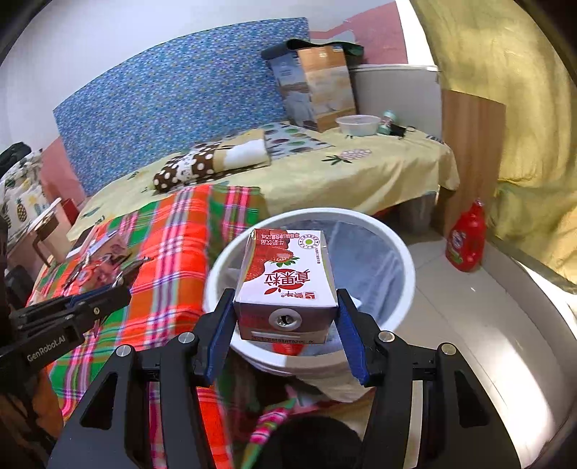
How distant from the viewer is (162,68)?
938 mm

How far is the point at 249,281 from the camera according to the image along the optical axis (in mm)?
115

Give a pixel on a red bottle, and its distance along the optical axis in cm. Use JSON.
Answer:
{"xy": [465, 242], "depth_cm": 66.2}

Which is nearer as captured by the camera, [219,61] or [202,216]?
[202,216]

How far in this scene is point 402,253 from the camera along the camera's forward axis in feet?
0.76

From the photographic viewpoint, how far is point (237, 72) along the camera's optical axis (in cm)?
111.9

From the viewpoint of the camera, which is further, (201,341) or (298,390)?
(298,390)

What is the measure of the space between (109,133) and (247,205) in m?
1.35

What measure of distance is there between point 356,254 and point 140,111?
5.050ft

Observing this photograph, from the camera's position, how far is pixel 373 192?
671mm

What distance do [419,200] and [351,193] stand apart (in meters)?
0.40

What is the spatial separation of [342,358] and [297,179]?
548mm

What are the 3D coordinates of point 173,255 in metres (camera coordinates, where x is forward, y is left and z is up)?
(0.303, 0.163, -0.022)

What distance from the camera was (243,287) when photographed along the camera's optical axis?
111 mm

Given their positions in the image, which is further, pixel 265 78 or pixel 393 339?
pixel 265 78

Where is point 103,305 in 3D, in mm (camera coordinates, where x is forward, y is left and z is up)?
(121, 135, -49)

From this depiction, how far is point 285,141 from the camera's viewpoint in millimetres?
1040

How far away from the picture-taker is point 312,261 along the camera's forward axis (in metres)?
0.13
